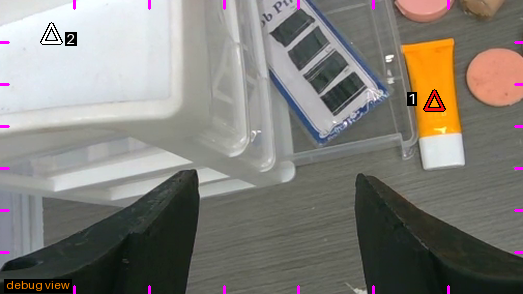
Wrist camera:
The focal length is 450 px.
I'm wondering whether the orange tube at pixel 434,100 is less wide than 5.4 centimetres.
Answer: yes
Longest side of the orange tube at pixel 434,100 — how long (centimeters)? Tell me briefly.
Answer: Best guess, 11.6 centimetres.
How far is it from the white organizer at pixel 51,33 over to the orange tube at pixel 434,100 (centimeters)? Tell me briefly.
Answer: That's roughly 29.7 centimetres.
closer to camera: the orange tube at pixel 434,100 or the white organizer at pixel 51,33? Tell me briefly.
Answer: the white organizer
